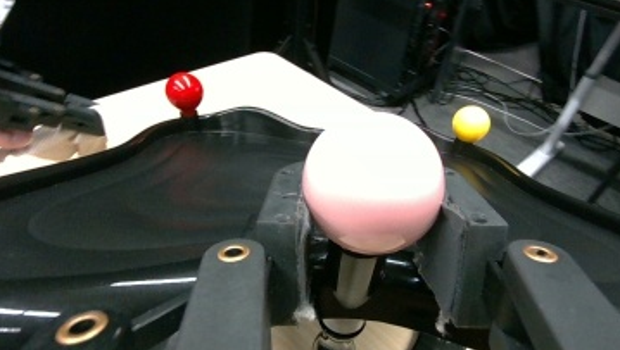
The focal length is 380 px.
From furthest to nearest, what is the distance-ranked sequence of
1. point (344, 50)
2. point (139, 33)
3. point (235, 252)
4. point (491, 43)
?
1. point (491, 43)
2. point (344, 50)
3. point (139, 33)
4. point (235, 252)

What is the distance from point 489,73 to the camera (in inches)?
81.35

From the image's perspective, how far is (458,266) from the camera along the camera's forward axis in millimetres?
77

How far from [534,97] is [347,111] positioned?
1.764 meters

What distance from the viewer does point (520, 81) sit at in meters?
1.968

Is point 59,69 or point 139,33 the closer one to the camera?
point 59,69

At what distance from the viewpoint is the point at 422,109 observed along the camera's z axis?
1.783 m

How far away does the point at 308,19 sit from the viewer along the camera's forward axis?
4.967 feet

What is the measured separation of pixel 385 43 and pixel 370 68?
0.149 meters

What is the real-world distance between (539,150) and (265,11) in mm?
1311

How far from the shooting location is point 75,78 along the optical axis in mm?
1108

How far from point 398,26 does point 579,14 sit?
0.805 m

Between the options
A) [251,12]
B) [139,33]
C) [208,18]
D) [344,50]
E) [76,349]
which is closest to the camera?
[76,349]

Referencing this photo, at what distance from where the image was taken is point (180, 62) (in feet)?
4.592

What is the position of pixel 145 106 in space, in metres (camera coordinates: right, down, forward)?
(-0.231, -0.098, 0.543)

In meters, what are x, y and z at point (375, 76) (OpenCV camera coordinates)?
(0.309, -0.459, 1.731)

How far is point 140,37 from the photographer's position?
1.215 m

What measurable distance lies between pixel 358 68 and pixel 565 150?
1.009 meters

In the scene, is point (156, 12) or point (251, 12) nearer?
point (156, 12)

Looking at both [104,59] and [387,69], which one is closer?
[104,59]

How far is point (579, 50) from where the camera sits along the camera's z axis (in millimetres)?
1540

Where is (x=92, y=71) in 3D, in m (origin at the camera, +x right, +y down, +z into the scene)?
(-0.645, -0.309, 1.144)

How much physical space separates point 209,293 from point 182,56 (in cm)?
146.8
